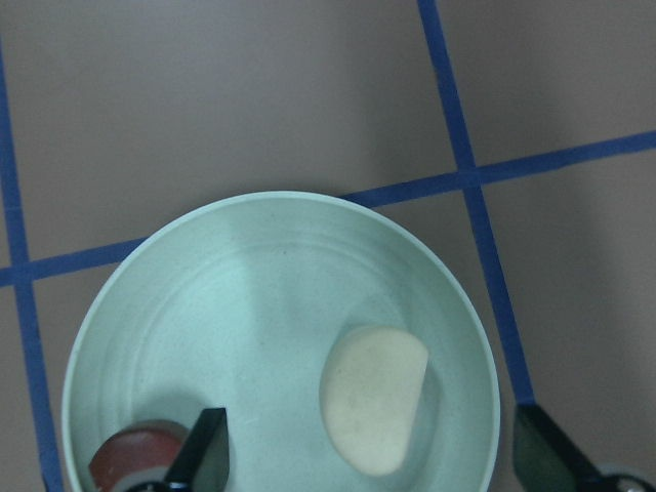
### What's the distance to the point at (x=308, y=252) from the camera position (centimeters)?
21.7 centimeters

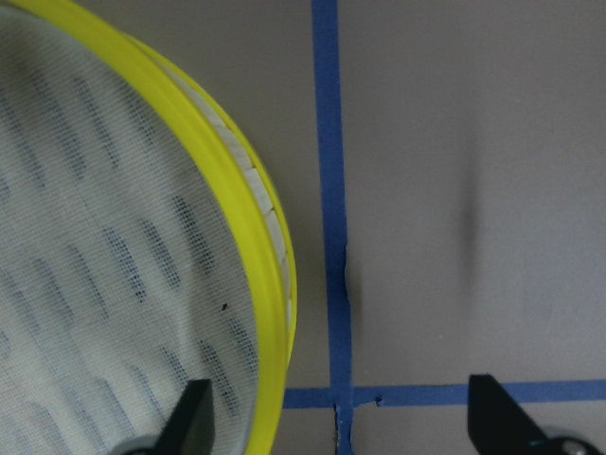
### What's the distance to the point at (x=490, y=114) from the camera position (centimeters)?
17.3 centimeters

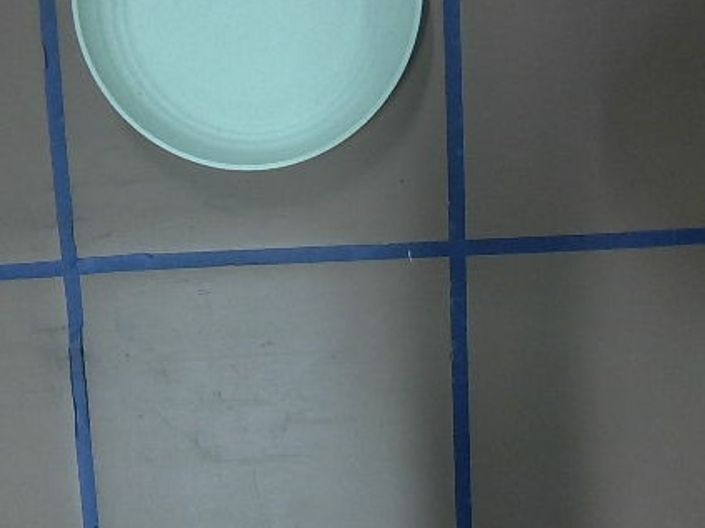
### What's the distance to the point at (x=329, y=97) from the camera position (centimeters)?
46.5 centimeters

